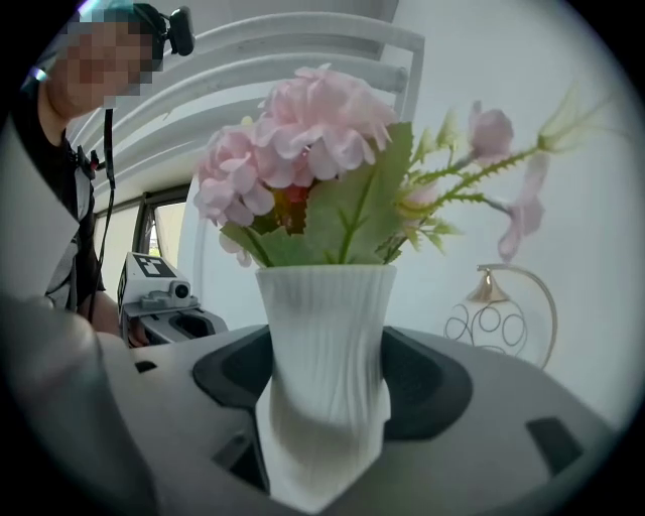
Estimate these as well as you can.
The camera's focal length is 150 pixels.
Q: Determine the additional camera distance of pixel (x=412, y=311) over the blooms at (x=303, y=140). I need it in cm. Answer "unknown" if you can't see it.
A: 47.4
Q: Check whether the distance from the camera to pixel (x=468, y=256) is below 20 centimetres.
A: Nope.
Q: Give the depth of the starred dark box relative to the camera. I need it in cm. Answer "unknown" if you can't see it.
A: unknown
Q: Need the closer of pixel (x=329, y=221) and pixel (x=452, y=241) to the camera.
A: pixel (x=329, y=221)
